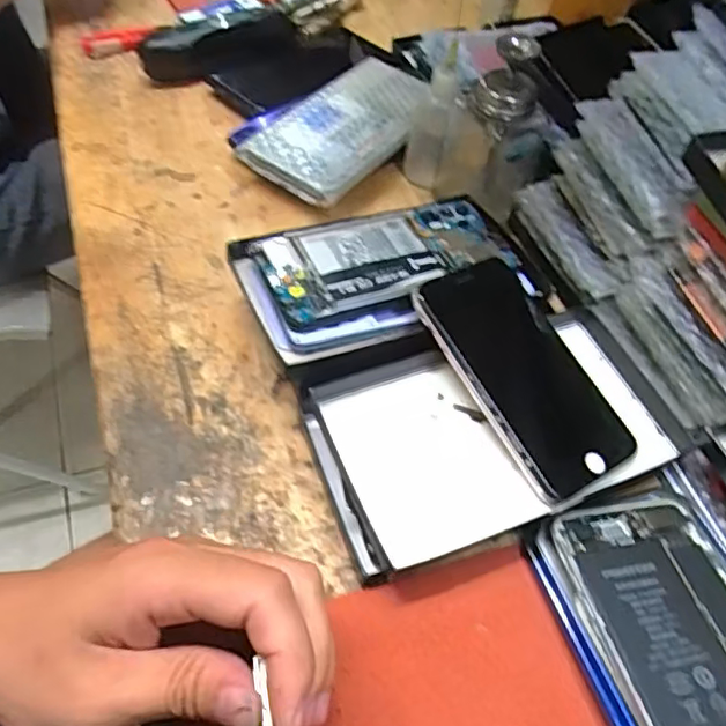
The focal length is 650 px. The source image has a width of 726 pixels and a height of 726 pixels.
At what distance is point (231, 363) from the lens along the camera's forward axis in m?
0.383

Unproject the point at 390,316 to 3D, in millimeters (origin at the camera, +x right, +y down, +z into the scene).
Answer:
(15, -26, 366)

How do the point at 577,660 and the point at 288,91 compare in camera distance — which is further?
the point at 288,91

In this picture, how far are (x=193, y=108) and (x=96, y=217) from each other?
0.137 metres

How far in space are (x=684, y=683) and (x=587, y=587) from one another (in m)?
0.052

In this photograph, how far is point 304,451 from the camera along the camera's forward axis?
35.4 cm

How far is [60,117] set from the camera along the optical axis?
0.492 m

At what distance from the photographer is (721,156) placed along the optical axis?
1.004ft

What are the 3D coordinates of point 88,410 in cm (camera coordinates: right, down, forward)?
(-49.4, 8.6, 116.7)

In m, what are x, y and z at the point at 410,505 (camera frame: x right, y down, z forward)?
(0.025, 0.075, 0.340)

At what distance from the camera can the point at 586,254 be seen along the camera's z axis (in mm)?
392

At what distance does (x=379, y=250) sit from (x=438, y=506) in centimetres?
15.2

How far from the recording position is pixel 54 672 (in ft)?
0.707

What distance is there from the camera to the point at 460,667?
29.1 cm

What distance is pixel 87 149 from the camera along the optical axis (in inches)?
18.92

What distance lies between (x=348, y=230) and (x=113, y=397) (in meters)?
0.165

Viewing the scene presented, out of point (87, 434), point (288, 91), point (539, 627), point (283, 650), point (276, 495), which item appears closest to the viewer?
point (283, 650)

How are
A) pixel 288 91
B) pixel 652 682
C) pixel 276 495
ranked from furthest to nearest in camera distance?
pixel 288 91 → pixel 276 495 → pixel 652 682

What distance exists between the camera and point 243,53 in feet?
1.779

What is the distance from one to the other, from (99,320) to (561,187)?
296mm

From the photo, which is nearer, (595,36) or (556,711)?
(556,711)

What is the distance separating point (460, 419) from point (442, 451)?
2.0 centimetres

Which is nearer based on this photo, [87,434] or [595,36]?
[595,36]
